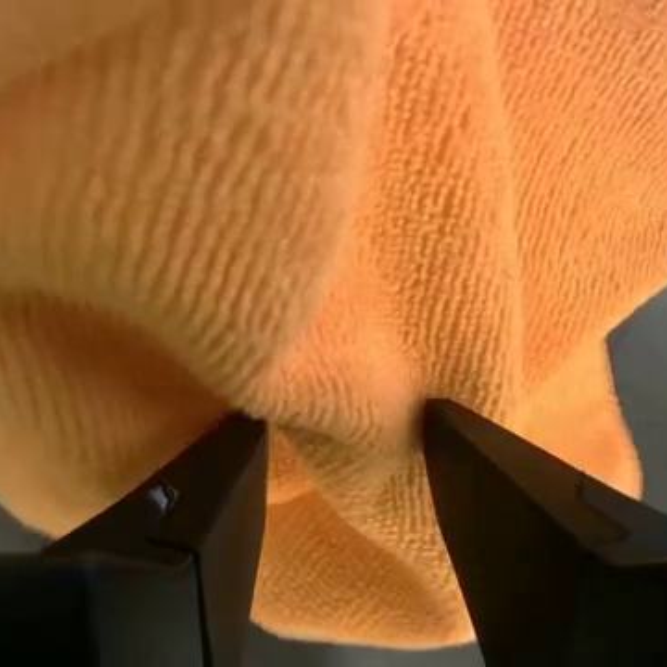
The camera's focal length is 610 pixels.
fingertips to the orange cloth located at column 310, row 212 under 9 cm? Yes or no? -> Yes.
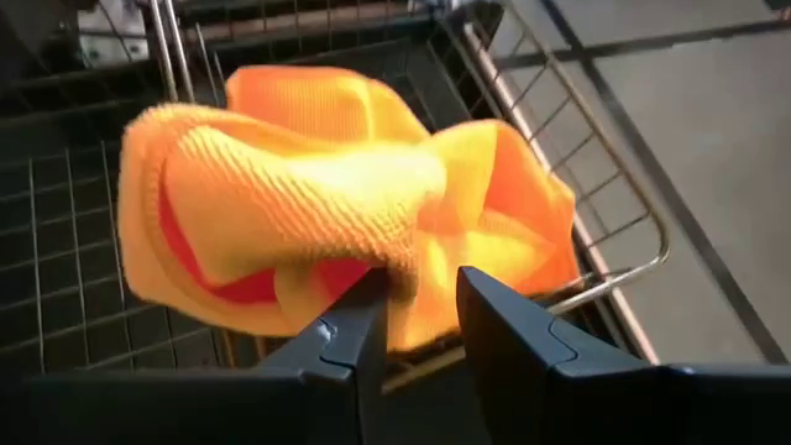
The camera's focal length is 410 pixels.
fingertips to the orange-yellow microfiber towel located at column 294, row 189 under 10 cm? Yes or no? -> Yes.
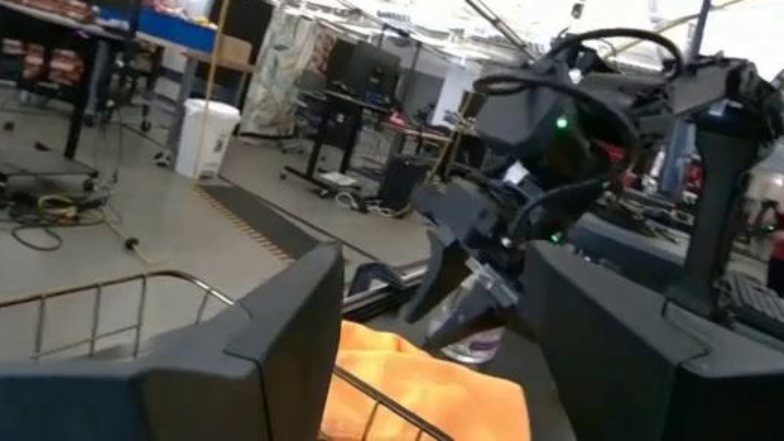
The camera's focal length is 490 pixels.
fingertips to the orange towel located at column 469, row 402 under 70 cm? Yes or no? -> Yes.
